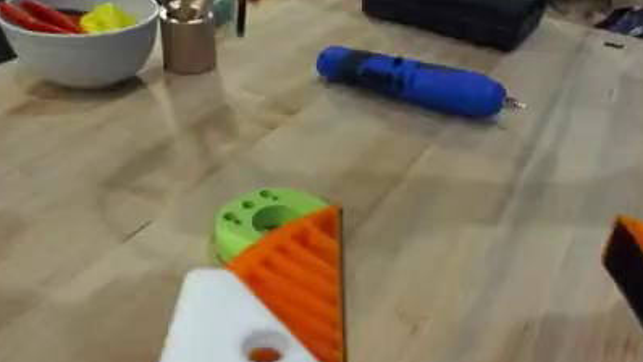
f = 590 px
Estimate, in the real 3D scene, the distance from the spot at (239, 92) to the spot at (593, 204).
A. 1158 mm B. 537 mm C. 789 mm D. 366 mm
D
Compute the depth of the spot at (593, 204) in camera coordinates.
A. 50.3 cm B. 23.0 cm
A
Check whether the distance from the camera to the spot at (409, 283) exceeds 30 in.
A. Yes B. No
B
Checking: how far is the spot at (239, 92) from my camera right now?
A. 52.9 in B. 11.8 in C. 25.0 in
C
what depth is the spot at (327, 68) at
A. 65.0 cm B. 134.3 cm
A
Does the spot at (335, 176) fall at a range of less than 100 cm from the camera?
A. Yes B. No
A
